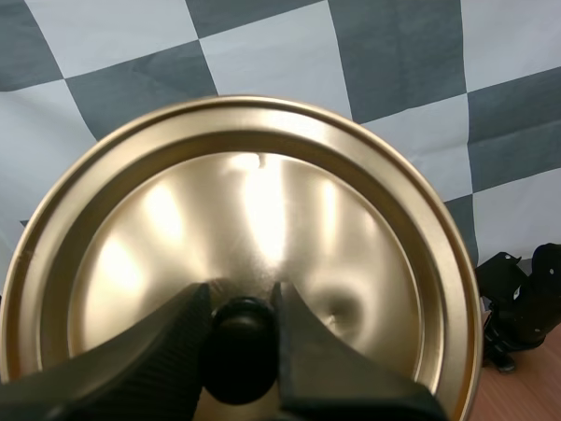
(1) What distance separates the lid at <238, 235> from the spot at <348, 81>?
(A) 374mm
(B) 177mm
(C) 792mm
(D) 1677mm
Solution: (A) 374mm
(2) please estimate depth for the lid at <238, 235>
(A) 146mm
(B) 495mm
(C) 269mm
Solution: (A) 146mm
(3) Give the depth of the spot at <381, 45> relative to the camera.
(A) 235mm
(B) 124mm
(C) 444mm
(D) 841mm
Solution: (C) 444mm
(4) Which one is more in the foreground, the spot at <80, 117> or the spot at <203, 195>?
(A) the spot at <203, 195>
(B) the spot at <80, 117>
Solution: (A) the spot at <203, 195>
